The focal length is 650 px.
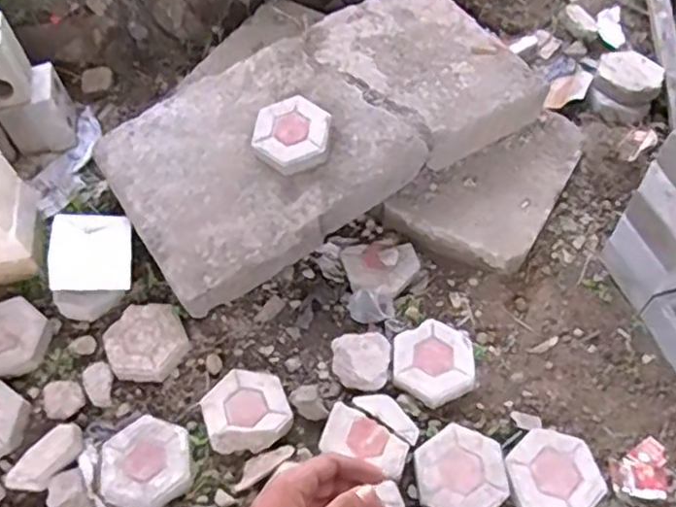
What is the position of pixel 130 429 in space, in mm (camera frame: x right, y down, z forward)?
(-490, 417, 1528)

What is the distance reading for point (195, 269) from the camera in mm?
1647

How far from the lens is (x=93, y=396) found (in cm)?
158.9

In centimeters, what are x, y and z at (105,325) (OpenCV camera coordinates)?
(-62.4, 19.4, 173.2)

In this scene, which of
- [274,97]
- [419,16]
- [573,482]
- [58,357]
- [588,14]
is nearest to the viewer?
[573,482]

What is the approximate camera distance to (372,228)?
1.877 meters

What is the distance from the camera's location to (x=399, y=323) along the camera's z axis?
1.740m

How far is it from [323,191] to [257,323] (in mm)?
391

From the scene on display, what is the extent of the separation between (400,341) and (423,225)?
361 millimetres

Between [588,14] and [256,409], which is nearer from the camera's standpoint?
[256,409]

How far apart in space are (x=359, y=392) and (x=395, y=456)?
0.587 ft

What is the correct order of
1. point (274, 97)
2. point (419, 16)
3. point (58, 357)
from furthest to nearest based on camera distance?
point (419, 16) > point (274, 97) > point (58, 357)

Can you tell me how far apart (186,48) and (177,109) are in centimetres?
52.5

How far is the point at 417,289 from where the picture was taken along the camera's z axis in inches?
70.89

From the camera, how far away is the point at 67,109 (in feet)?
7.022

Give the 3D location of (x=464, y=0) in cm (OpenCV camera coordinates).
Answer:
(47.2, -94.2, 242.3)

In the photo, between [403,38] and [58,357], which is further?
[403,38]

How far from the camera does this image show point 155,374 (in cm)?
163.3

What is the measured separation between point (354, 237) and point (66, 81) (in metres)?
1.162

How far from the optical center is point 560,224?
187.8 cm

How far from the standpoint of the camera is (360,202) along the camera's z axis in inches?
70.53

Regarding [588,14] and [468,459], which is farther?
[588,14]

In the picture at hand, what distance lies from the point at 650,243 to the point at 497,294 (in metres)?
0.399
